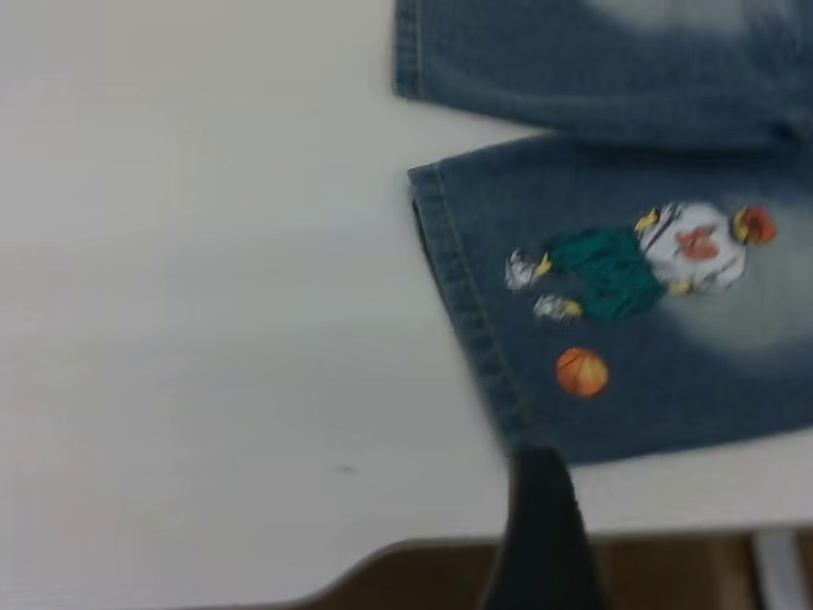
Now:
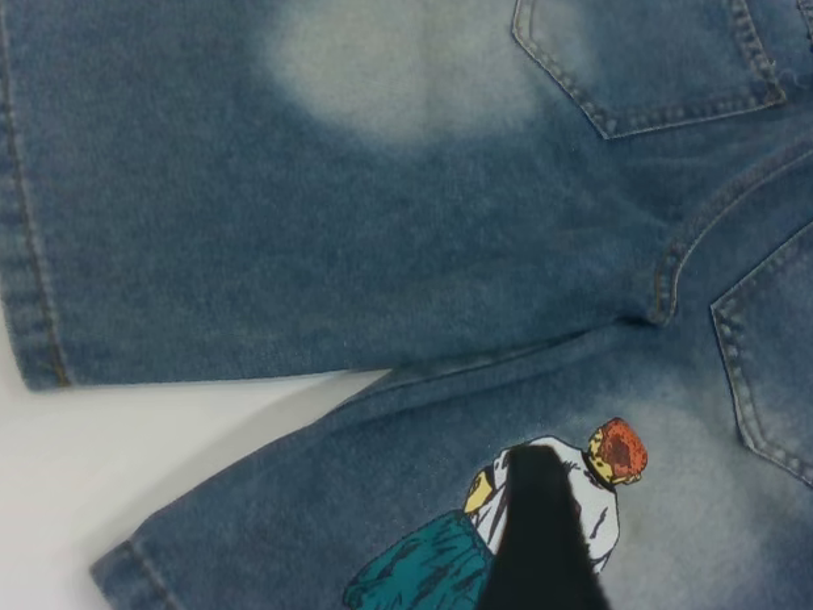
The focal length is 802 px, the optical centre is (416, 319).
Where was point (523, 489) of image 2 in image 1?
on the gripper
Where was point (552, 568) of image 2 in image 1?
on the gripper
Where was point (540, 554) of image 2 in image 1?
on the gripper
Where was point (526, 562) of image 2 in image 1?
on the gripper
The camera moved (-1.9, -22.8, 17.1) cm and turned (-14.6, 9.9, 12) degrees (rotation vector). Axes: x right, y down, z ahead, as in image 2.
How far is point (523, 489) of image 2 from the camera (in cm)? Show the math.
Same point in image 1: it moves with the camera, so can't triangulate
Estimated depth ≈ 11.1 cm
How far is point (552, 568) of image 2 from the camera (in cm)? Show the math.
Same point in image 1: it moves with the camera, so can't triangulate
Estimated depth ≈ 9.1 cm
